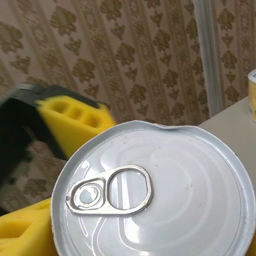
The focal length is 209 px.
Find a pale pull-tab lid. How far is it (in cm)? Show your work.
Location: (154, 192)
Endpoints: (54, 188), (253, 188)
Size in the image = 253 − 54 = 199 px
True size ≈ 7.3 cm
Distance from the camera = focal length × true size / size in the image = 209 × 7.3 / 199 = 7.7 cm
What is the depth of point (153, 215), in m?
0.070
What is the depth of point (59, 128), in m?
0.138
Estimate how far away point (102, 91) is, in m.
0.654
